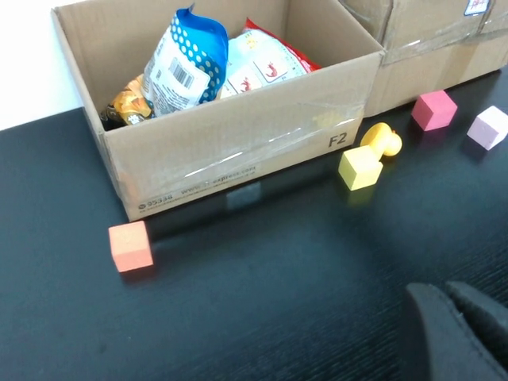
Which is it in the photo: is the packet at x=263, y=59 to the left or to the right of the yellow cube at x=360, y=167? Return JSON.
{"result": "left"}
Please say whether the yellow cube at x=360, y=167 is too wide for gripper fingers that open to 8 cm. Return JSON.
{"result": false}
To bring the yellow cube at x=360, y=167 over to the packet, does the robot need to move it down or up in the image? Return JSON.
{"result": "up"}
